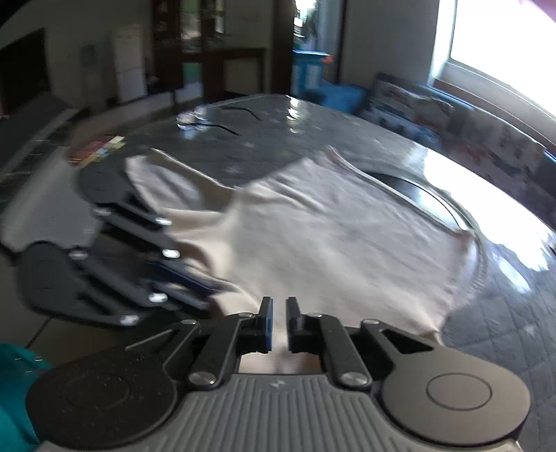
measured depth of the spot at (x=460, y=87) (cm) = 162
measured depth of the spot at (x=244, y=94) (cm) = 285
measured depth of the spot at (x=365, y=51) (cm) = 165
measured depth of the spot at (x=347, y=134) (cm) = 53
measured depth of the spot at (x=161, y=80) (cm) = 366
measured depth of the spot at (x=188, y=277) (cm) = 18
